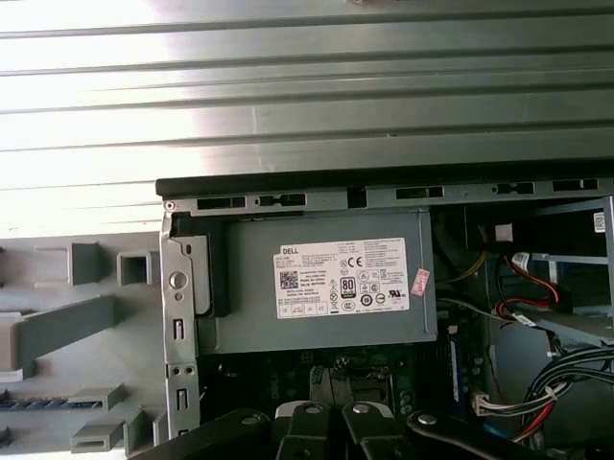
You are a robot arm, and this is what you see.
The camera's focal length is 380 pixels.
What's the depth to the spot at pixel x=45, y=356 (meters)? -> 0.37 m
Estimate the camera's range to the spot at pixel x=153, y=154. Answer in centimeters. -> 38 cm
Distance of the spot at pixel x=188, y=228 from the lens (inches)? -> 8 in
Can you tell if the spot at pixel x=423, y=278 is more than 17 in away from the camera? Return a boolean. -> false
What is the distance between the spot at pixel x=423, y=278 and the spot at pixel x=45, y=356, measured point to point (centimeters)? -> 36 cm
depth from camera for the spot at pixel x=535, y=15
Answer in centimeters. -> 39 cm
